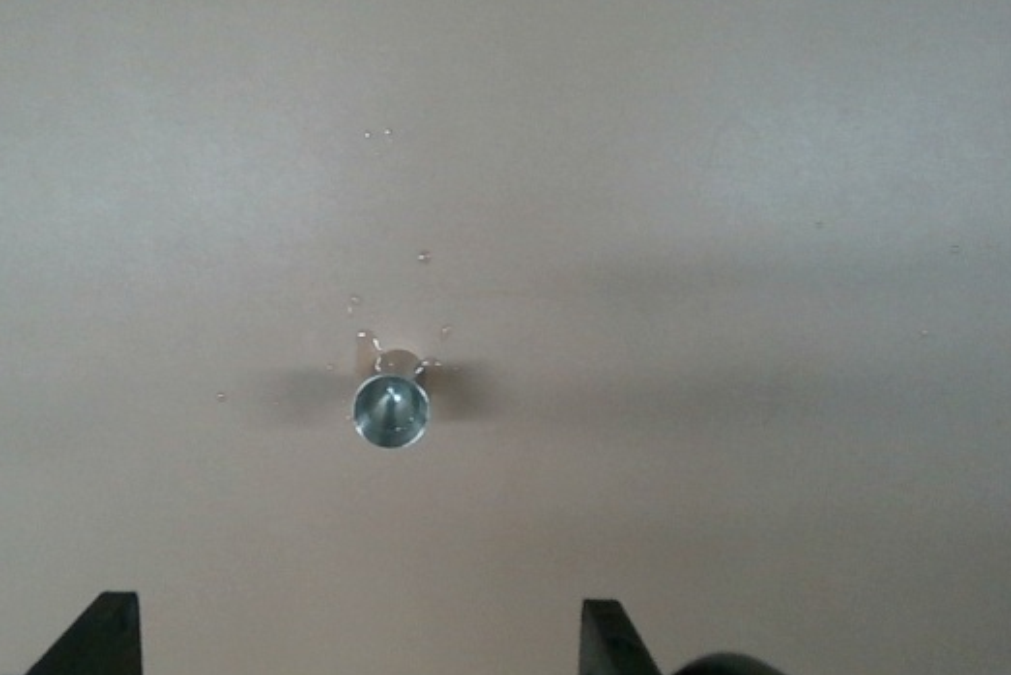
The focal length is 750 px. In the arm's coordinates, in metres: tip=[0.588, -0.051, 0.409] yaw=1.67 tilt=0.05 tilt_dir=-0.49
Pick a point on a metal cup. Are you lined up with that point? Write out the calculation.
Metal cup: pixel (393, 409)
Where the gripper would land: (411, 362)
Gap right in the image ≈ -0.011 m
Gap up in the image ≈ -0.021 m
Image right, in the arm's axes = (cos(yaw), sin(yaw)) = (cos(1.67), sin(1.67)) = (-0.099, 0.995)
Image up, in the arm's axes = (-sin(yaw), cos(yaw)) = (-0.995, -0.099)
Move = gap right · image right + gap up · image up = -0.011 · (-0.099, 0.995) + (-0.021) · (-0.995, -0.099) = (0.022, -0.009) m
New position = tip + move = (0.588, -0.051) + (0.022, -0.009) = (0.610, -0.060) m
Length of the move = √(0.022² + (-0.009)²) = 0.024 m
Lined up (within 0.02 m)? 0.024 ≥ 0.02, so no
